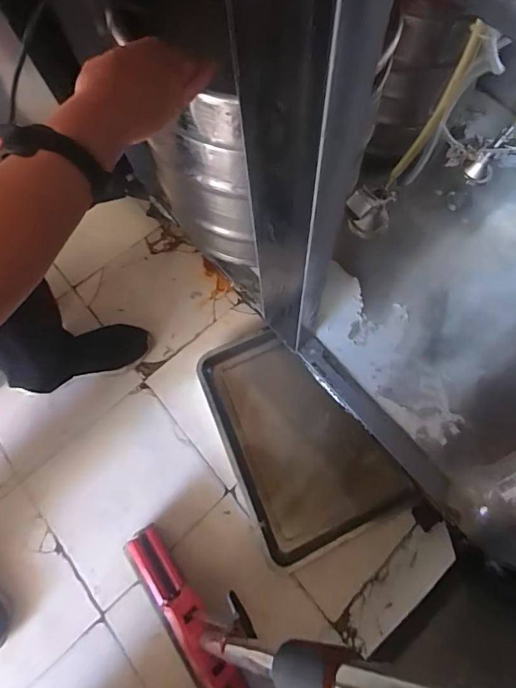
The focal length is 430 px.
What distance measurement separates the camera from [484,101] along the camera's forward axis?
973 mm

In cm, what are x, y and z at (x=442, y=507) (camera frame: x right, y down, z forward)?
(32.9, 27.7, 80.8)

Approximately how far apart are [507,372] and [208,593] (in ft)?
2.266

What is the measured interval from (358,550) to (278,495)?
18.1 centimetres

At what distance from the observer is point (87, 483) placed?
96.8 centimetres

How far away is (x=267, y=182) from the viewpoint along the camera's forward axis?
0.402 metres

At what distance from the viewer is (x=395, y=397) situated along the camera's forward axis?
2.728ft

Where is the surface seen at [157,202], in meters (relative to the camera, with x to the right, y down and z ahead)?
(-0.227, -0.331, 0.971)

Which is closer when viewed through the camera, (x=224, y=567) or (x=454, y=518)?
(x=454, y=518)

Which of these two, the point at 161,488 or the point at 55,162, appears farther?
the point at 161,488

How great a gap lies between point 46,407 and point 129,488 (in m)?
0.259

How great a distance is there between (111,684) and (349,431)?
61.7cm

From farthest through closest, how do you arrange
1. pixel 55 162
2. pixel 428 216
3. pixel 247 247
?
pixel 428 216, pixel 247 247, pixel 55 162

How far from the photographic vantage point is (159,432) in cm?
99.1

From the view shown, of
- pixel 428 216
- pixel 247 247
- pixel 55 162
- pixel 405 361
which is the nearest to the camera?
pixel 55 162

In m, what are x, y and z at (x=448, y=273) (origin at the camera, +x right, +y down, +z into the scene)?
(0.416, -0.157, 0.901)

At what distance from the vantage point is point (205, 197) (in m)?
0.658

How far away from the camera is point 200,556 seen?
92.0cm

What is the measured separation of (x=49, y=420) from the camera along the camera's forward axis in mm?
1020

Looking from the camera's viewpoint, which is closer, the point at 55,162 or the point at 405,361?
the point at 55,162

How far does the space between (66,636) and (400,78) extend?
3.839ft

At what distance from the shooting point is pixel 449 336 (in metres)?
0.873

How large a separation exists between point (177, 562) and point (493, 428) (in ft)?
2.099
